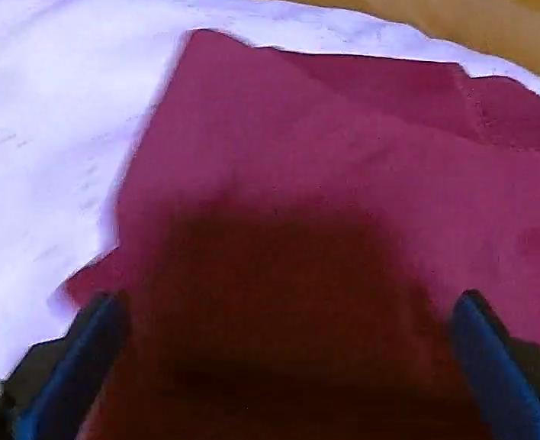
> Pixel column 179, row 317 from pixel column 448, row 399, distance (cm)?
8.9 centimeters.
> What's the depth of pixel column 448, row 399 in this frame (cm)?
13.5 centimeters.
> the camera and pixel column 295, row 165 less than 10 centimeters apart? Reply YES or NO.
NO.
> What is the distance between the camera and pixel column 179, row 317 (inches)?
5.6 inches.
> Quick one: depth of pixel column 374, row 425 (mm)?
131 millimeters.
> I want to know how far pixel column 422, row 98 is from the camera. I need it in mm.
257 millimeters.
